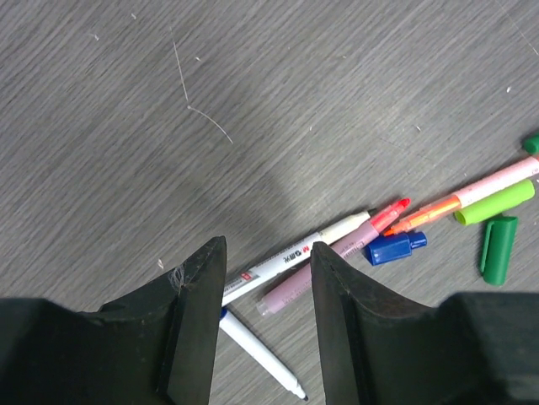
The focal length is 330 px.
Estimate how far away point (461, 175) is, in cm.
18.8
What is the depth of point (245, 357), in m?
0.205
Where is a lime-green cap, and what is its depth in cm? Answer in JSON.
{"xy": [504, 200], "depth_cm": 18.3}
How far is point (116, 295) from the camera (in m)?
0.188
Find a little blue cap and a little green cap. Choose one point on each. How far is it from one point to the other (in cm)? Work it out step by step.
Little blue cap: at (384, 249), depth ≈ 18.3 cm
Little green cap: at (500, 231), depth ≈ 18.9 cm
Offset in the image plane ≈ 7.1 cm
Depth offset = 18.9 − 18.3 = 0.6 cm
Total distance = √(offset in the image plane² + depth offset²) = √(7.1² + 0.6²) = 7.1 cm
